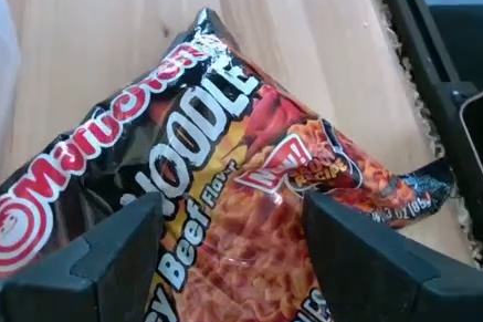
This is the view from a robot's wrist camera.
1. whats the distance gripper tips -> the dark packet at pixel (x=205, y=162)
The gap is 15 mm.
